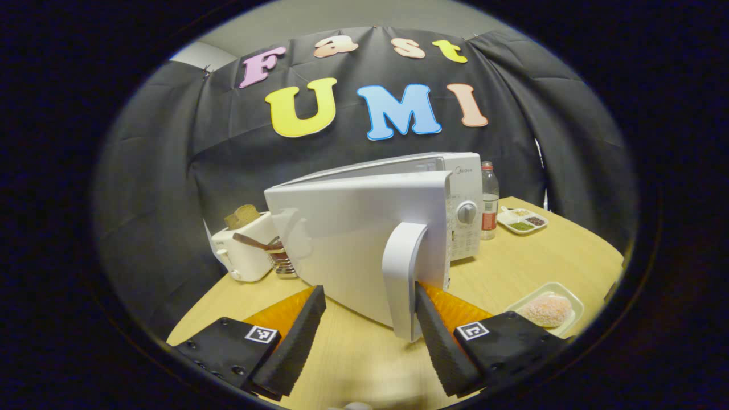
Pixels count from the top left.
Q1. How far does the camera sit from the tabletop seen at <512, 267>?
(1) 28.8 cm
(2) 41.4 cm
(3) 20.0 cm
(4) 59.7 cm
A1. (1) 28.8 cm

Q2. What's the straight distance from the tabletop seen at <512, 267> over to the surface at <376, 329>?
(1) 16.6 cm
(2) 64.6 cm
(3) 8.4 cm
(4) 32.8 cm
A2. (4) 32.8 cm

Q3. Depth estimate for the surface at <320, 258>, please.
(1) 25.4 cm
(2) 16.8 cm
A3. (1) 25.4 cm

Q4. depth from camera for the microwave oven seen at <398, 227>
(1) 13.3 cm
(2) 6.2 cm
(3) 2.9 cm
A4. (1) 13.3 cm

Q5. How far into the scene is the surface at <467, 252>, counting from the camera?
(1) 10.8 cm
(2) 19.7 cm
(3) 35.7 cm
A5. (3) 35.7 cm

